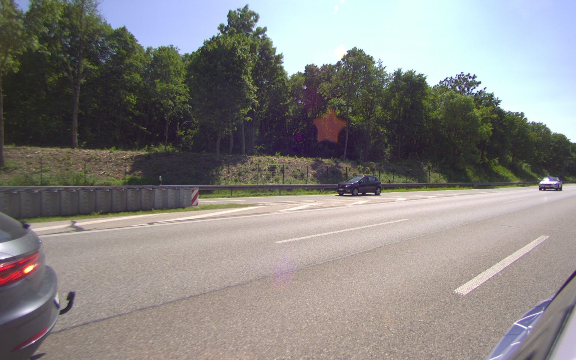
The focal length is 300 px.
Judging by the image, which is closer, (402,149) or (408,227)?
(408,227)

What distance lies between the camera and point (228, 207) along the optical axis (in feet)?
44.7

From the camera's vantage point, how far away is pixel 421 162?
47.0 m

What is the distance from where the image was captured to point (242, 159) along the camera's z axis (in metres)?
30.3

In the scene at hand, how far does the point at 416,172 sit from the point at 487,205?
28.8 metres

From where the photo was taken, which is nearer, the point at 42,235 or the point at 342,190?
the point at 42,235

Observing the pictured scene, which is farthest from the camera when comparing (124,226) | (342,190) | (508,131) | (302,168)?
(508,131)

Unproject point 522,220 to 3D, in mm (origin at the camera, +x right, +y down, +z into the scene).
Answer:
(8109, 1445, 10119)

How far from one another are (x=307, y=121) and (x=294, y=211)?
45218mm

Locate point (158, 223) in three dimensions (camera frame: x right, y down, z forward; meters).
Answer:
(-3.79, 1.35, 9.00)

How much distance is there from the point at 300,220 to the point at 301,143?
148 feet

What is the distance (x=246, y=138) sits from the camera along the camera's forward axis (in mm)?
42003

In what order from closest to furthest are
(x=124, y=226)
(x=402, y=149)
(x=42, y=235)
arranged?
1. (x=42, y=235)
2. (x=124, y=226)
3. (x=402, y=149)

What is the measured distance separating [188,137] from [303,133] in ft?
73.1

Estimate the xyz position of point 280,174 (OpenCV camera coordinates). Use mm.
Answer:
(-375, -224, 29198)

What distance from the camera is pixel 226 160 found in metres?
29.5

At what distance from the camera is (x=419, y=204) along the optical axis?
52.0 ft

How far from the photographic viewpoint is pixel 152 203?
11880 millimetres

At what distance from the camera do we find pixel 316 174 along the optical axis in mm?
31394

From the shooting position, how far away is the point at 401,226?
29.0 feet

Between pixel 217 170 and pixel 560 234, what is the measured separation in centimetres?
2362

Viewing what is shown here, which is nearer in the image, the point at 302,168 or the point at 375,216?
the point at 375,216

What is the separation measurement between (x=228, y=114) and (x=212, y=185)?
30.0ft
